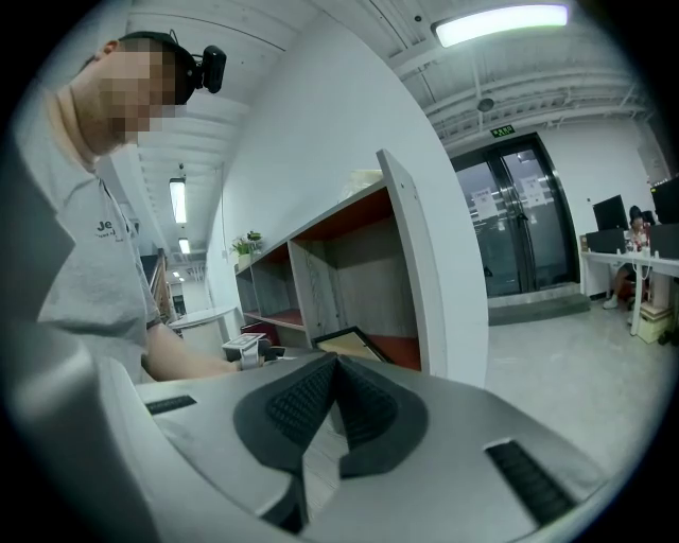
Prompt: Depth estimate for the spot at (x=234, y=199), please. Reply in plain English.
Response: The camera is separated from the spot at (x=234, y=199) by 1108 mm.

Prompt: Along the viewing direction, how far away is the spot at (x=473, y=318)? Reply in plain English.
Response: Relative to the camera, the spot at (x=473, y=318) sits at a depth of 234 mm.

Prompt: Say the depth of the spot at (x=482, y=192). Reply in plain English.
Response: From the viewpoint of this photo, the spot at (x=482, y=192) is 1831 mm away.

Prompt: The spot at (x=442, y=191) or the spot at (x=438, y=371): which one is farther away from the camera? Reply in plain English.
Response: When the spot at (x=442, y=191) and the spot at (x=438, y=371) are compared by camera distance, the farther is the spot at (x=442, y=191).

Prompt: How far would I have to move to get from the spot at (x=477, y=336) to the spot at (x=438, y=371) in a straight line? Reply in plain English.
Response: The spot at (x=438, y=371) lies at a distance from the spot at (x=477, y=336) of about 109 mm.

